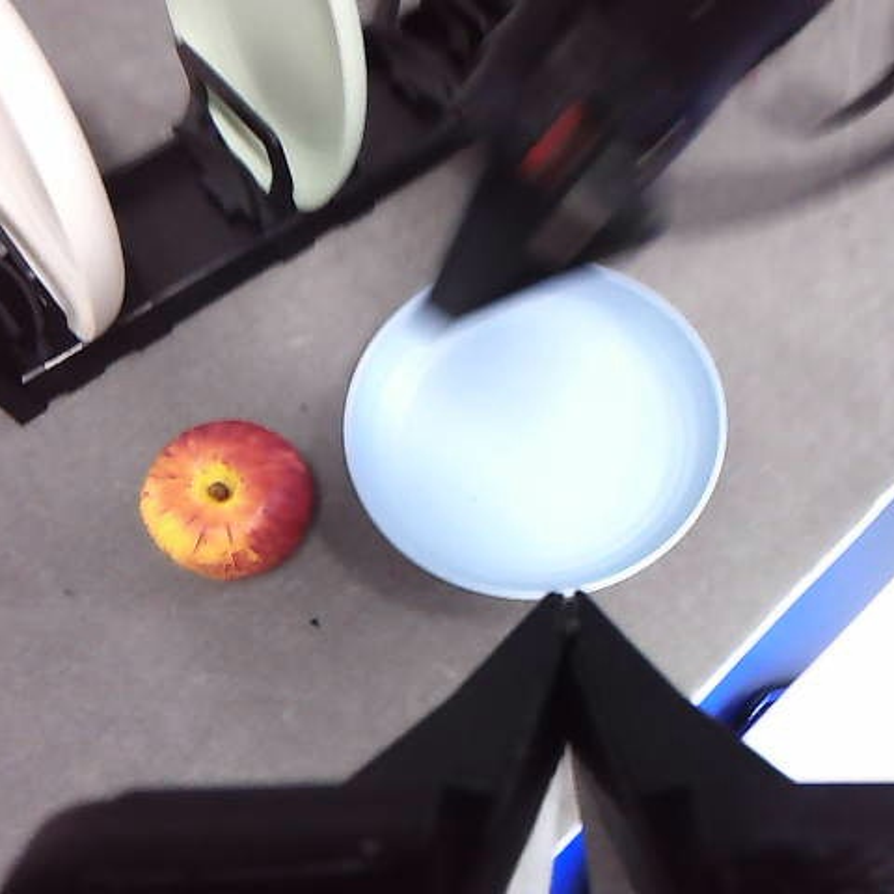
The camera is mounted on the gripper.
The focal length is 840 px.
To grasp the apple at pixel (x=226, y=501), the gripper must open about 7.3 cm.
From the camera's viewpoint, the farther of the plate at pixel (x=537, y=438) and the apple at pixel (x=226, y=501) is the plate.
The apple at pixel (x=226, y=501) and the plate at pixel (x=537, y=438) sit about 15.7 cm from each other.
